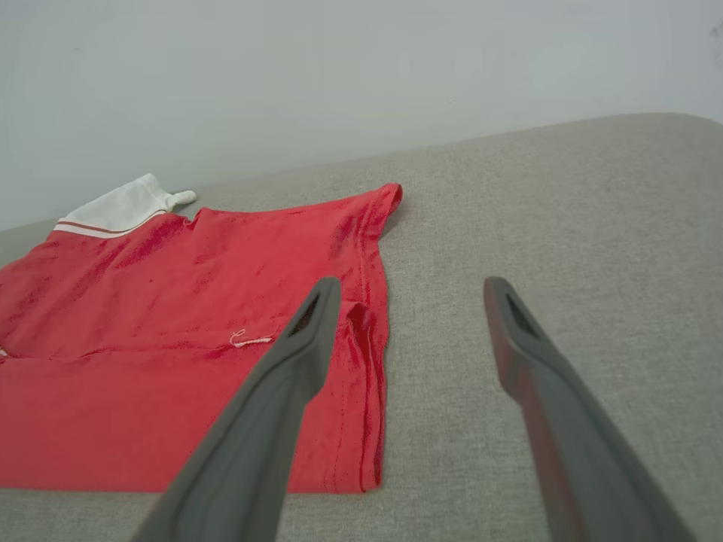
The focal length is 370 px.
Looking at this photo, what's the depth of the pale wall near (x=377, y=68)?
A) 49.9 centimeters B) 79.0 centimeters
A

distance camera pixel (x=511, y=265)
A) 24.4 centimeters B) 15.3 centimeters C) 39.0 centimeters D) 62.2 centimeters
A

please estimate depth for pixel (x=624, y=188)
A) 27.0 centimeters B) 15.3 centimeters
A

